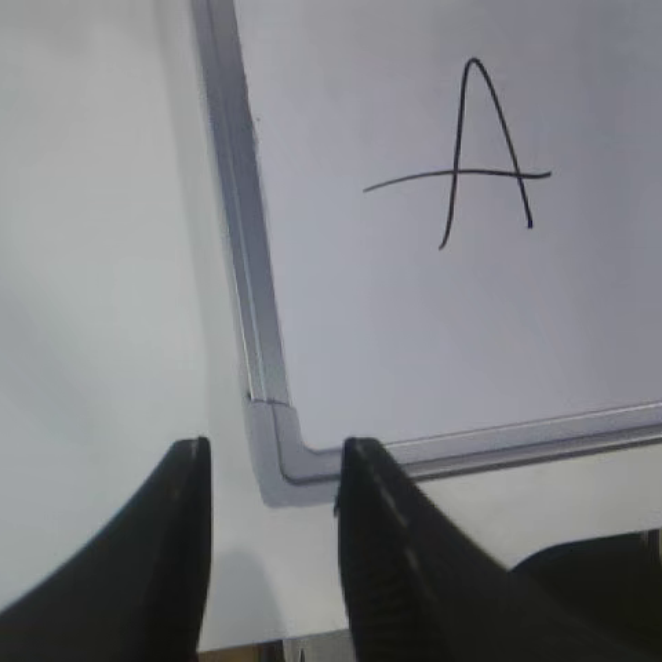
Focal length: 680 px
[INFO] estimated depth of the short black stroke at pixel (473, 62): 29.1 cm
[INFO] the short black stroke at pixel (473, 62) left-right relation to gripper: right
[INFO] gripper line to the short black stroke at pixel (473, 62), vertical (wrist cam): up by 6.9 cm
